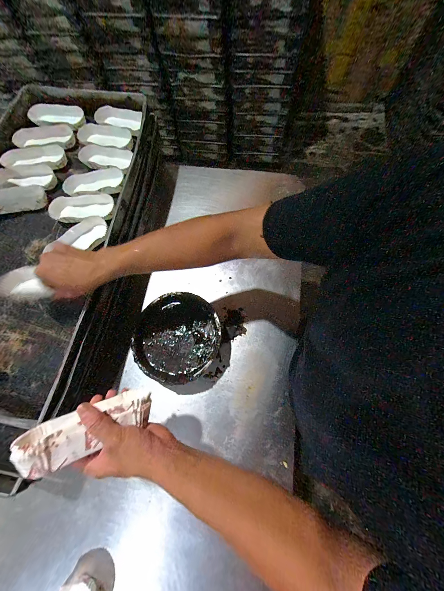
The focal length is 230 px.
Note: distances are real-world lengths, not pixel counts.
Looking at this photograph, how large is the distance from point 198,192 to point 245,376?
0.575m

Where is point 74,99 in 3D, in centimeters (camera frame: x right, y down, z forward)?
(-41.9, -55.7, 61.7)

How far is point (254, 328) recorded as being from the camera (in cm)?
57.3

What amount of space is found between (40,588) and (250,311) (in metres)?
0.660

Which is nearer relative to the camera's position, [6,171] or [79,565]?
[79,565]

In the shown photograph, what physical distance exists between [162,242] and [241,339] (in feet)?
1.033

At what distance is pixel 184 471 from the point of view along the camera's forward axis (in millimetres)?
285

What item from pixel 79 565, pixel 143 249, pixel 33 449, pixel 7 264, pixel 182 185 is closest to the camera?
pixel 33 449

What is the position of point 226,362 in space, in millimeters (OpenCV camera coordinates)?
(11, 159, 544)

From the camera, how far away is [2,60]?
1.782 ft

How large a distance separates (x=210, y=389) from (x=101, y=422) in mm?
279

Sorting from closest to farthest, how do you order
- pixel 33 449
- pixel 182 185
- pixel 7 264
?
pixel 33 449 < pixel 7 264 < pixel 182 185

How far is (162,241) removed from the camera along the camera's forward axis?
1.188ft

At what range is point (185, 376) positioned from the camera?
502 millimetres

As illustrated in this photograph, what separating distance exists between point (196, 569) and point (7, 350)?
22.68 inches

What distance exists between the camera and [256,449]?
49.0 cm

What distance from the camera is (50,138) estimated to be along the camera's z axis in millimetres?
630

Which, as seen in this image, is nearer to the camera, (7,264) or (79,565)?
(79,565)

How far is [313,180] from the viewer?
2.148 feet

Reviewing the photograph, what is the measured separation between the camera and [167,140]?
2.355 feet

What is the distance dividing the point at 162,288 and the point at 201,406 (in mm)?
306

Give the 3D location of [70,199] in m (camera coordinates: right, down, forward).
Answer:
(-0.370, -0.235, 0.539)
